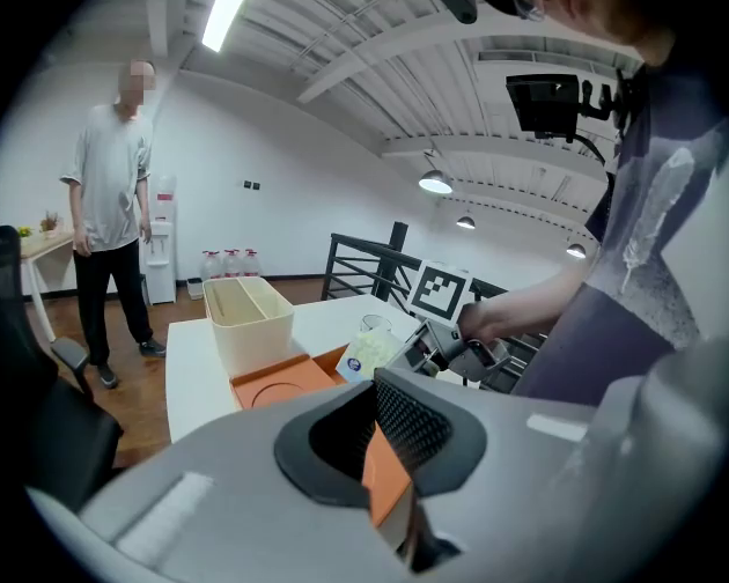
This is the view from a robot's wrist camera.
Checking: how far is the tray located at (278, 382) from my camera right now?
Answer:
8.7 in
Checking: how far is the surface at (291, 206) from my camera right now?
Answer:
87.6 in
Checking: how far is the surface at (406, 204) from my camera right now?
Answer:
144.7 in
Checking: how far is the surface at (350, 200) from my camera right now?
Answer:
109.7 in
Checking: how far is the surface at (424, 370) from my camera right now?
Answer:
8.2 in
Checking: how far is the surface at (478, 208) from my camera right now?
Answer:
141.8 in
